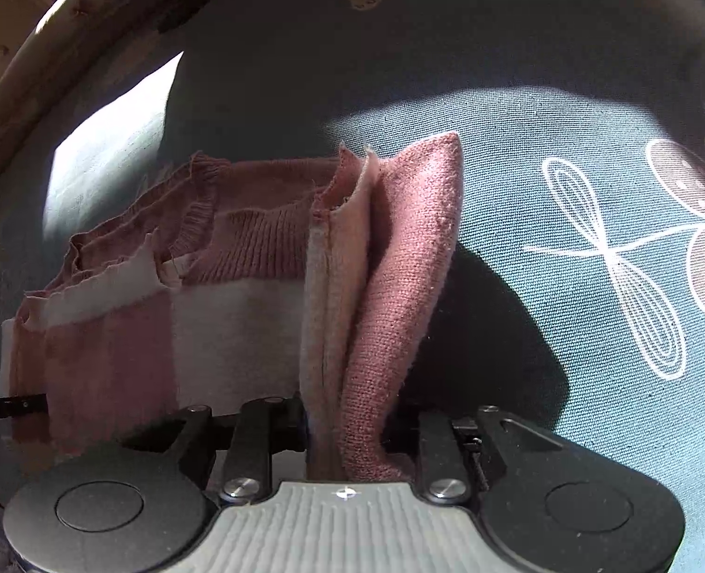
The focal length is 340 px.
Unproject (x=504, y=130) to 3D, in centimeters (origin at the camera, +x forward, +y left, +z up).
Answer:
(17.0, -8.5, 8.9)

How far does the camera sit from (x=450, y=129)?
180 millimetres

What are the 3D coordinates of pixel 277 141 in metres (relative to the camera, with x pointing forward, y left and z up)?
(0.214, 0.049, 0.096)

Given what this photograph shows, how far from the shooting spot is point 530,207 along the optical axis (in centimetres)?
15.6

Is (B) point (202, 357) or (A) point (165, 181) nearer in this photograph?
(B) point (202, 357)

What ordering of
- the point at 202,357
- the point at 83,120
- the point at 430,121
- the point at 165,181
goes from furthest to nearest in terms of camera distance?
the point at 83,120 → the point at 165,181 → the point at 430,121 → the point at 202,357

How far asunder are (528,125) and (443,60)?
7.6 centimetres

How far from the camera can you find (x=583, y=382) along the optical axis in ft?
0.42

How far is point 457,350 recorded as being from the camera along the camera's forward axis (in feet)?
0.49

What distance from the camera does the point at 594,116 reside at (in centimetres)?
15.5

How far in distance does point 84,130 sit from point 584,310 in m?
0.59

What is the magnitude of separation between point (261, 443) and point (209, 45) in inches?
15.88

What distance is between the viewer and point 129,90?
336mm

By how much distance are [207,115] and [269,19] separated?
13.7 centimetres

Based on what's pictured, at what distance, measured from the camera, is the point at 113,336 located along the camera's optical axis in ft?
0.64

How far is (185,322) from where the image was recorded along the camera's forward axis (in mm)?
171

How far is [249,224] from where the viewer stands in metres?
0.18

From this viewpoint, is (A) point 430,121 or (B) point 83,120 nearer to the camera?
(A) point 430,121

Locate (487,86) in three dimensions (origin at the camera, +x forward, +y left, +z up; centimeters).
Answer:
(18.0, -8.4, 12.5)

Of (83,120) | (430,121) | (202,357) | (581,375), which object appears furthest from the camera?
(83,120)

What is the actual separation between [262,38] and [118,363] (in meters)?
0.30

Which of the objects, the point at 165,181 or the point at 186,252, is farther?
the point at 165,181

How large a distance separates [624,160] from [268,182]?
0.21 m
